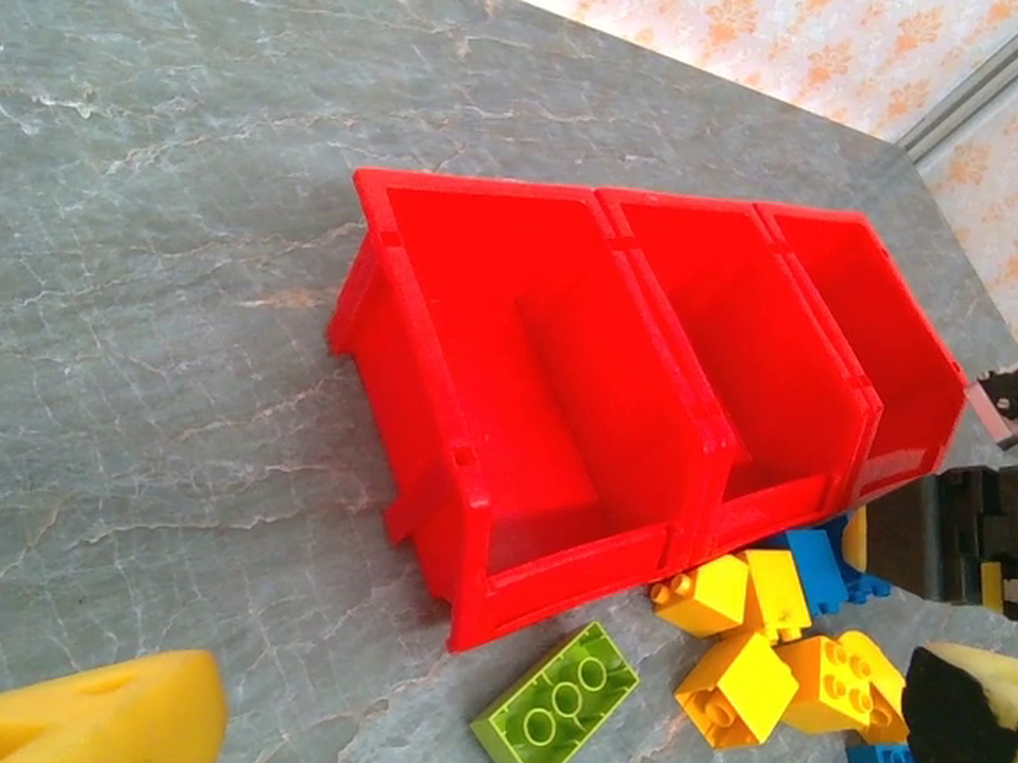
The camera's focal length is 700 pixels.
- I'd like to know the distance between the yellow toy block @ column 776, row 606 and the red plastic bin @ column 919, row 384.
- Approx. 212 mm.
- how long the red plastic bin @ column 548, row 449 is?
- Approx. 183 mm.
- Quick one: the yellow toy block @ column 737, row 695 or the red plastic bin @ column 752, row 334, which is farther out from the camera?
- The red plastic bin.
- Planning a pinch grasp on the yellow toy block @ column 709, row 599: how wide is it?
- Approx. 42 mm.
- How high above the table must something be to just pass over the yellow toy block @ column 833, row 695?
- Approx. 43 mm.
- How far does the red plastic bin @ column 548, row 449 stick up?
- Approx. 79 mm.
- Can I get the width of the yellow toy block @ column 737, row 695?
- Approx. 48 mm.
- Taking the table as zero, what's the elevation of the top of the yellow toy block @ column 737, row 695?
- Approx. 32 mm.
